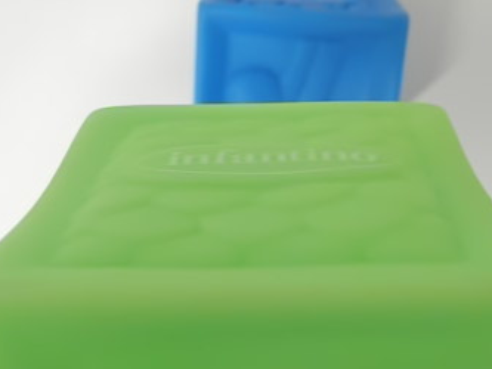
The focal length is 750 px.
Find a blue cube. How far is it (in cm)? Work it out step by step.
Location: (277, 39)
Endpoints: (198, 37), (405, 44)
Span in the image = √((405 − 198)² + (44 − 37)²) = 207 px
Actual span ≈ 5.3 cm
Depth = focal length × actual span / span in the image = 750 × 5.3 / 207 = 19.2 cm
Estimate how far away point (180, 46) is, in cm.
24.3
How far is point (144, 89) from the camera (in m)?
0.25
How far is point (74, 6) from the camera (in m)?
0.24
